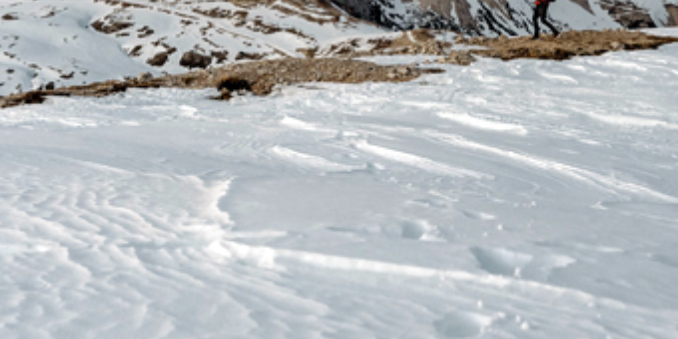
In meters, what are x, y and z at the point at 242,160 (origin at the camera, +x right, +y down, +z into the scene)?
(-0.96, -0.08, 6.96)

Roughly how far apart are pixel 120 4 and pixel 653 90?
58.9 m

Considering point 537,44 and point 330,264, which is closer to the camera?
point 330,264

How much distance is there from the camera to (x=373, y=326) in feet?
8.98

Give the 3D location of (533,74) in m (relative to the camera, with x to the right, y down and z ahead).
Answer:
(3.70, -1.79, 12.61)

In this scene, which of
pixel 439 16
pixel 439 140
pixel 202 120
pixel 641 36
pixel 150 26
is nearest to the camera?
pixel 439 140

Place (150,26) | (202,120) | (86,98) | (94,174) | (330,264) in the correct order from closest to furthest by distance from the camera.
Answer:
1. (330,264)
2. (94,174)
3. (202,120)
4. (86,98)
5. (150,26)

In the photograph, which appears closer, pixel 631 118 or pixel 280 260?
pixel 280 260

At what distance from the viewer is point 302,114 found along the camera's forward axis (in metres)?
10.5

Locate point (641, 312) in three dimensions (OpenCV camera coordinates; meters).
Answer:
(1.34, 0.63, 2.82)

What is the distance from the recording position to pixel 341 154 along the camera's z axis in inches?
283

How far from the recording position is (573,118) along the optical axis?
909 cm

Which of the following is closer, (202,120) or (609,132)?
(609,132)

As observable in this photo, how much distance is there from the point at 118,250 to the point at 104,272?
1.29 feet

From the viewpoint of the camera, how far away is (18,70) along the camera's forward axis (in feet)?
146

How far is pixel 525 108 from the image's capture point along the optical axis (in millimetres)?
9806

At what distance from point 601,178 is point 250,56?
4646 centimetres

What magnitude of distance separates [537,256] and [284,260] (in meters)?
1.38

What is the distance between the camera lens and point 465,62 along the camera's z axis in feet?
46.7

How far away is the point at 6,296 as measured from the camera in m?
3.20

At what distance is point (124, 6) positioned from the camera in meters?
61.7

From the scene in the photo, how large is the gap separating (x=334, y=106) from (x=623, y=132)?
4665 millimetres

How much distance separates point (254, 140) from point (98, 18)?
5441cm
